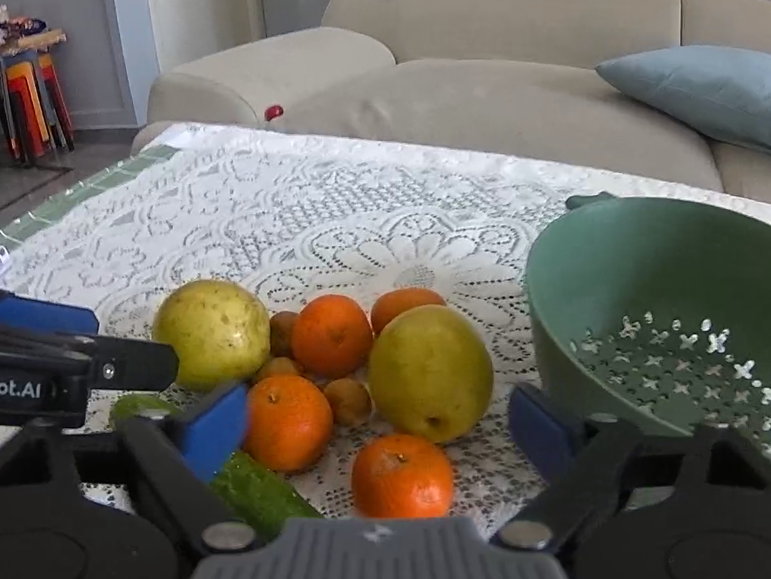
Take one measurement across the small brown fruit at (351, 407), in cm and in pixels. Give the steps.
True size ≈ 2.5 cm
Edge pixels: (340, 379), (359, 424)
Apparent size = √((359 - 340)² + (424 - 379)²) = 49 px
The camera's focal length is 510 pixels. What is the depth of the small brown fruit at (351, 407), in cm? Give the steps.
Distance = focal length · true size / apparent size = 510 · 2.5 / 49 = 26.0 cm
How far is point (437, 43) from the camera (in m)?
1.231
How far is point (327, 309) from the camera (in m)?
0.271
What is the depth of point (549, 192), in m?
0.481
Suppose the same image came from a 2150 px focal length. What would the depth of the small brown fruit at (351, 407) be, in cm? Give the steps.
Distance = focal length · true size / apparent size = 2150 · 2.5 / 49 = 109.7 cm
